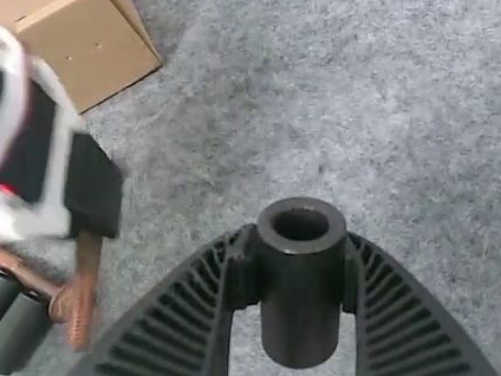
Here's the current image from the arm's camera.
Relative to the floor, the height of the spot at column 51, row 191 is 10.6 centimetres.
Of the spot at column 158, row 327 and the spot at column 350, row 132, the spot at column 350, row 132 is lower.
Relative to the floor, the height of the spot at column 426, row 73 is 0.0 centimetres.
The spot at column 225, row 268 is 13.8 centimetres above the floor.
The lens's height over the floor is 23.5 centimetres.
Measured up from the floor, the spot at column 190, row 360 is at 15.2 centimetres.
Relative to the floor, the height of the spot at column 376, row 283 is 12.8 centimetres.
